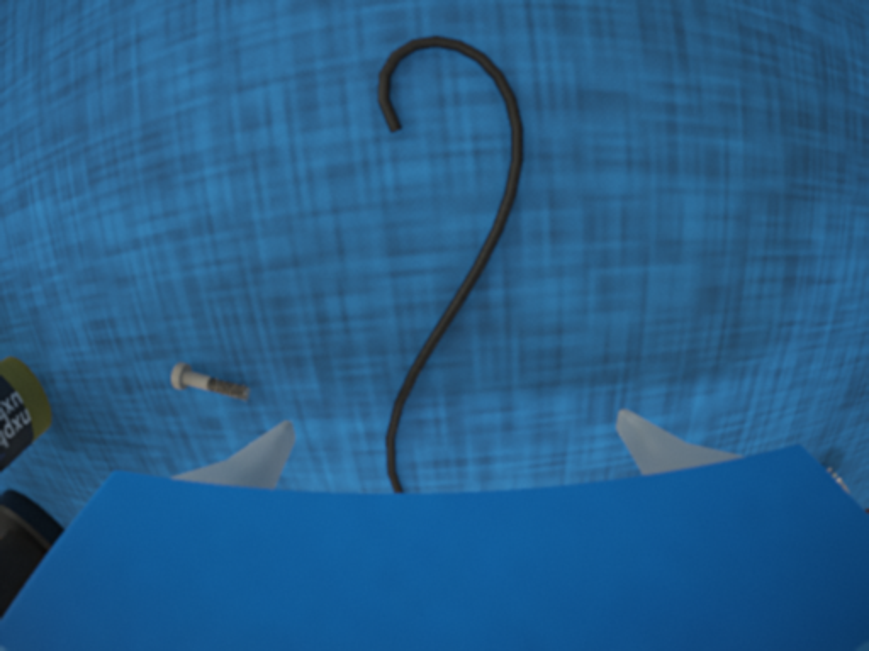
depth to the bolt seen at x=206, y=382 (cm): 13.1
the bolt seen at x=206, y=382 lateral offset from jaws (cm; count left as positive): +8.4
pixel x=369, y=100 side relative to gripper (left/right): left
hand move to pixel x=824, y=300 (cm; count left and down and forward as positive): -15.2, -3.3, +2.2
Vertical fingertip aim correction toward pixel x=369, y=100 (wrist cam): up
